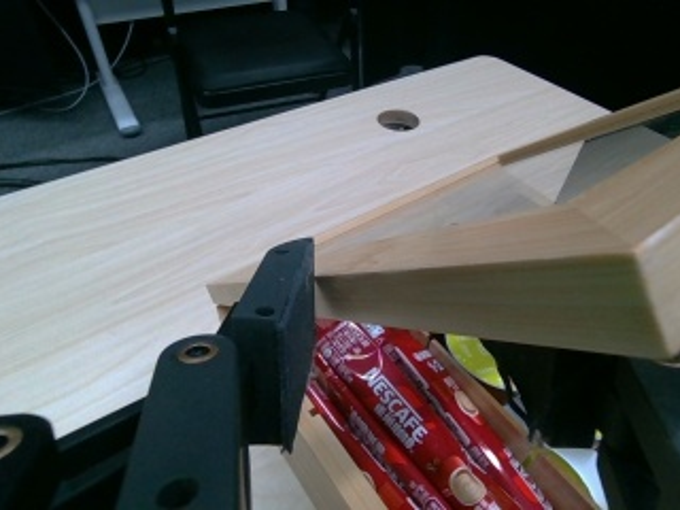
depth of the tea box @ (593, 264) ... 0.052 meters
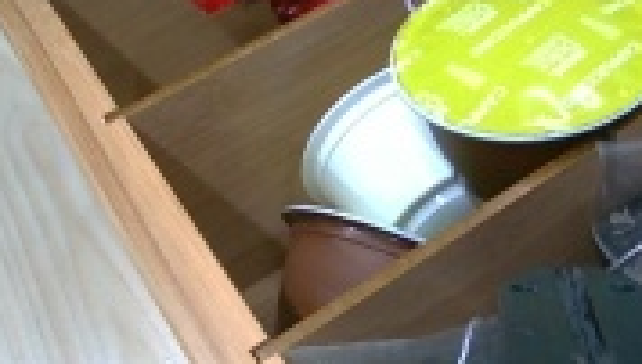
depth of point (200, 308) ... 0.134 meters
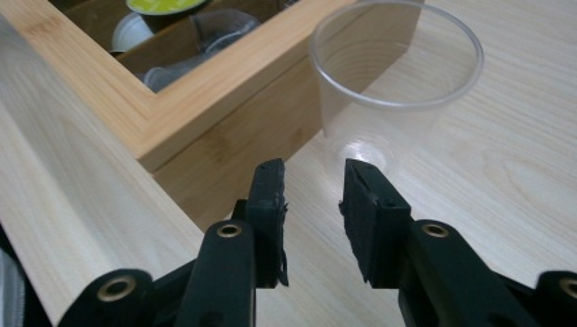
depth of the wooden box @ (225, 87) ... 0.126 meters
